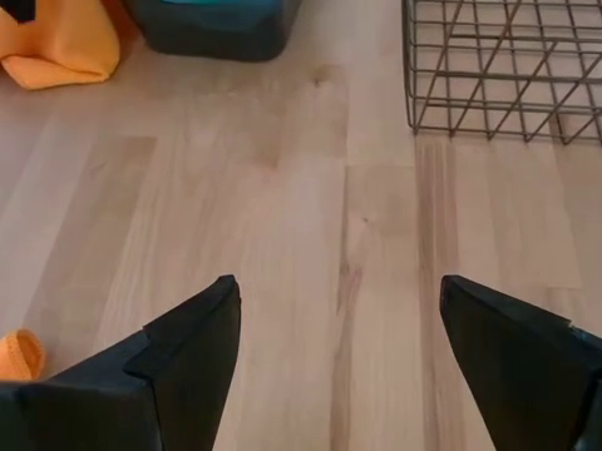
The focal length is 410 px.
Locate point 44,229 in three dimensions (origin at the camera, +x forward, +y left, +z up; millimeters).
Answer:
(271, 172, -3)

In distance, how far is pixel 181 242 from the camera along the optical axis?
0.260m

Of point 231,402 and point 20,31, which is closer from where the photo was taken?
point 231,402

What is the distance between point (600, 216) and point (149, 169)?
0.976 feet

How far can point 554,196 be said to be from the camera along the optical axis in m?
0.258

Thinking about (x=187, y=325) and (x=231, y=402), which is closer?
(x=187, y=325)

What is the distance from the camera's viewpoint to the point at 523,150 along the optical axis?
275mm

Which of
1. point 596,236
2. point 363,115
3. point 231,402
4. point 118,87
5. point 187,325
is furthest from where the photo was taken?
point 118,87

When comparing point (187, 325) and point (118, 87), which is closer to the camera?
point (187, 325)

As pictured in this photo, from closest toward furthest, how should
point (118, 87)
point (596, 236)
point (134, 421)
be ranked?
point (134, 421) → point (596, 236) → point (118, 87)

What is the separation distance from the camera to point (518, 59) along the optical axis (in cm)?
31.1

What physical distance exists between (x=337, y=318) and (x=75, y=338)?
0.153 meters

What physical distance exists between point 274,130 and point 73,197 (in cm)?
14.8

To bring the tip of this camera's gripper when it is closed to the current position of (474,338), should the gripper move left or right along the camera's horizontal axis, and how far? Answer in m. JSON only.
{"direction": "right", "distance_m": 0.028}

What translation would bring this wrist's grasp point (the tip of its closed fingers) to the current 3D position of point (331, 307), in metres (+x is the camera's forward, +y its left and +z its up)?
(0.125, -0.007, -0.027)

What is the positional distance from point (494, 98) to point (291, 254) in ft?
0.624

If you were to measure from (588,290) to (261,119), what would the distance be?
0.777 ft

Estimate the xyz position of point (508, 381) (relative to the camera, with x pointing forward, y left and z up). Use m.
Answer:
(0.077, -0.040, -0.030)

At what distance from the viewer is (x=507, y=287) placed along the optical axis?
0.232 m

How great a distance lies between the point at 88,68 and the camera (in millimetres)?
321

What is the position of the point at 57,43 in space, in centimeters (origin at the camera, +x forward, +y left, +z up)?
(30.9, 18.7, 14.0)

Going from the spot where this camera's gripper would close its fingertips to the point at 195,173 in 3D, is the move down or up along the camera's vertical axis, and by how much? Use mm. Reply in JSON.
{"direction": "up", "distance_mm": 56}

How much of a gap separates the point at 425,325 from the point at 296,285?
0.077 meters

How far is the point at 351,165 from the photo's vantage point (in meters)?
0.278

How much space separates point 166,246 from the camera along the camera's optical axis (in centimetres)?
25.9

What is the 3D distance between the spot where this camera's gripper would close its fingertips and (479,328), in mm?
36

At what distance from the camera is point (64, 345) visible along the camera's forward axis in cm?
23.4
